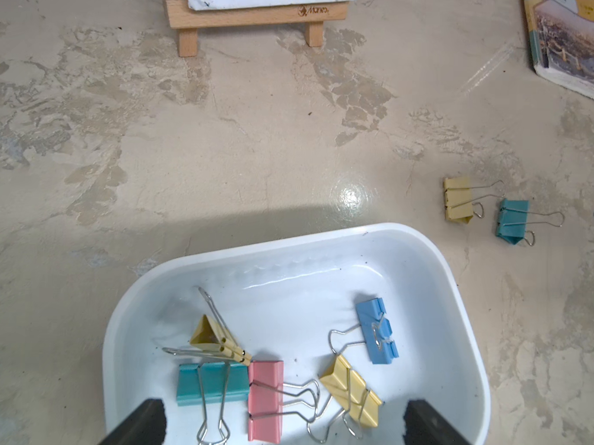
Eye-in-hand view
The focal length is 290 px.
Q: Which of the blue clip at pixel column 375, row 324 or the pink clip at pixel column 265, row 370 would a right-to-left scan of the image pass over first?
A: The blue clip
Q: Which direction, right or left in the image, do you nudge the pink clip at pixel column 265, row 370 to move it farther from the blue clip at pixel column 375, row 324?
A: Left
